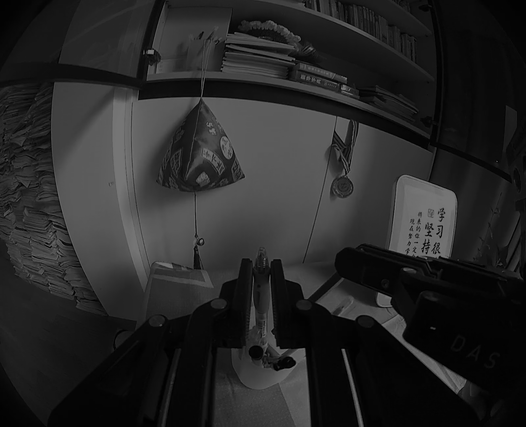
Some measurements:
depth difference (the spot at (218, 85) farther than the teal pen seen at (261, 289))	283 mm
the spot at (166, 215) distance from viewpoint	496 mm
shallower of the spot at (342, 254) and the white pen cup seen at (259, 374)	The spot at (342, 254)
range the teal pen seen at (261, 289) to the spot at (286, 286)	25 mm
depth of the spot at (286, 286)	91 mm
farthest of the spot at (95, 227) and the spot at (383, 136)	The spot at (383, 136)
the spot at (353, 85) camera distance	609 mm
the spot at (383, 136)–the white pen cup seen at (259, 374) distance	659 mm
